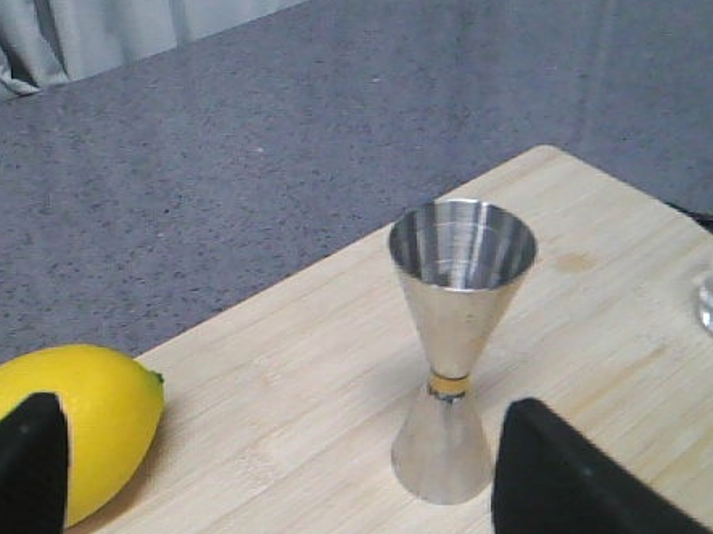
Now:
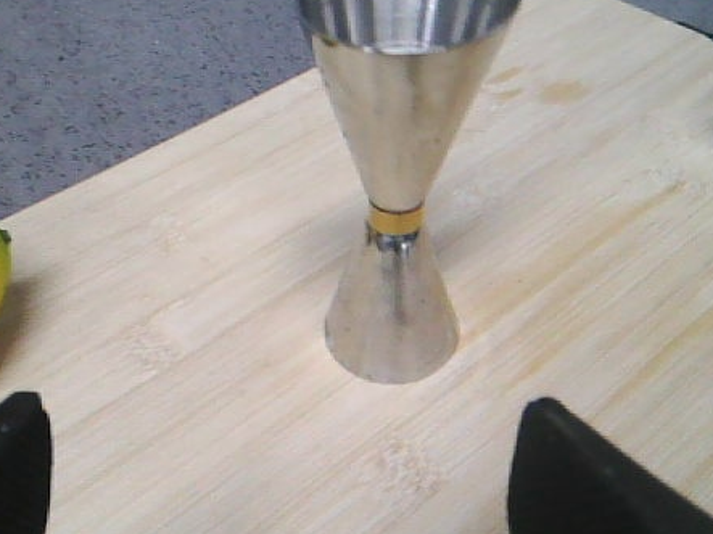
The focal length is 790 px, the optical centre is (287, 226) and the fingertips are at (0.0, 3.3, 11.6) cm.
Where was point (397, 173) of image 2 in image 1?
[453, 355]
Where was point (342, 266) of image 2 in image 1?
[403, 406]
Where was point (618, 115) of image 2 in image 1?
[618, 284]
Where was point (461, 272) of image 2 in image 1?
[495, 414]
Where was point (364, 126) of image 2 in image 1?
[432, 327]
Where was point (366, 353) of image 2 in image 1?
[425, 479]
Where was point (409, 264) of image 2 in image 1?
[458, 413]
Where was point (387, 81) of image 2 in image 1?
[449, 304]
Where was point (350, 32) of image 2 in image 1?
[423, 257]
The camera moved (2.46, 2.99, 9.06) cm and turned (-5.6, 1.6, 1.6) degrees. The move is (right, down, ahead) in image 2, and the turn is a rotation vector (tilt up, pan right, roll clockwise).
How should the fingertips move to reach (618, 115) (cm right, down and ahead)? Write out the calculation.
Same point in image 1: (618, 284)
Lens distortion: small
Corrected for the turn = (618, 284) rotated by (5.6, -1.6, -1.6) degrees = (592, 198)
Shift in y = 198 − 115 = 83 px
Pixels from centre = 198 − 226 = -28 px
Depth = (focal length × move down − pixels from centre × move ahead) / shift = (790 × 2.99 − (-28) × 9.06) / 83 = (2362.1 − (-253.68)) / 83 = 2615.78 / 83 = 31.5 cm
Right of the camera ≈ 13.0 cm
Down from the camera ≈ -4.4 cm
Offset = (right, down, depth) − fingertips = (13.0, -4.4, 31.5) − (0.0, 3.3, 11.6) = (13.0, -7.7, 19.9) cm
Between the fingers? no
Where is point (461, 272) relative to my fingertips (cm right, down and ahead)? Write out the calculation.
Same point in image 1: (495, 414)
Lens distortion: small
Corrected for the turn = (495, 414) rotated by (5.6, -1.6, -1.6) degrees = (472, 328)
Shift in y = 328 − 272 = 56 px
Pixels from centre = 328 − 226 = 102 px
Depth = (focal length × move down − pixels from centre × move ahead) / shift = (790 × 2.99 − 102 × 9.06) / 56 = (2362.1 − 924.12) / 56 = 1437.98 / 56 = 25.7 cm
Right of the camera = (x − centre x) × depth / focal length = (461 − 287) × 25.7 / 790 = 5.7 cm
Down from the camera = (y − centre y) × depth / focal length = (272 − 226) × 25.7 / 790 = 1.5 cm
Offset = (right, down, depth) − fingertips = (5.7, 1.5, 25.7) − (0.0, 3.3, 11.6) = (5.7, -1.8, 14.1) cm
Between the fingers? no
